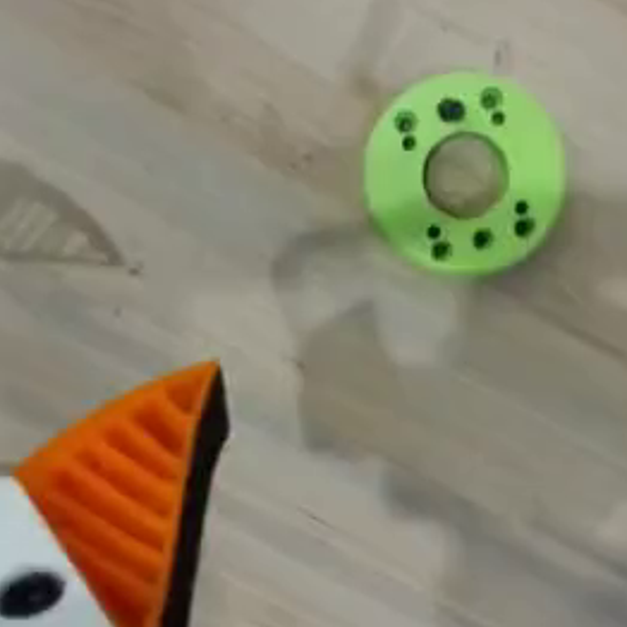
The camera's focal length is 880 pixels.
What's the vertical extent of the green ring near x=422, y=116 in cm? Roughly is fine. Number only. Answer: 2
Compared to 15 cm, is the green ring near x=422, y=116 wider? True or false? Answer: false
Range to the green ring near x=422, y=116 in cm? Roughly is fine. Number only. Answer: 38
